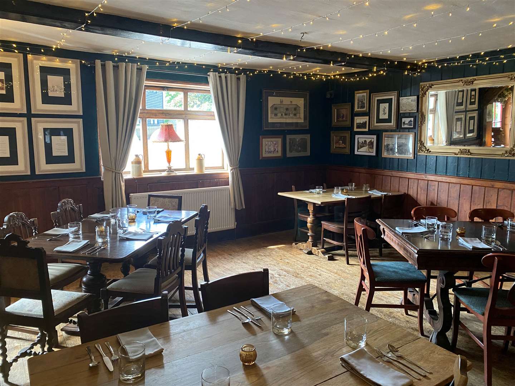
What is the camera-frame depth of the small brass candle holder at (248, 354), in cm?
149.3
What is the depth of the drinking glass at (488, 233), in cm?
316.0
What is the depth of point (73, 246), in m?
3.025
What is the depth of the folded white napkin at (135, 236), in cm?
332.8
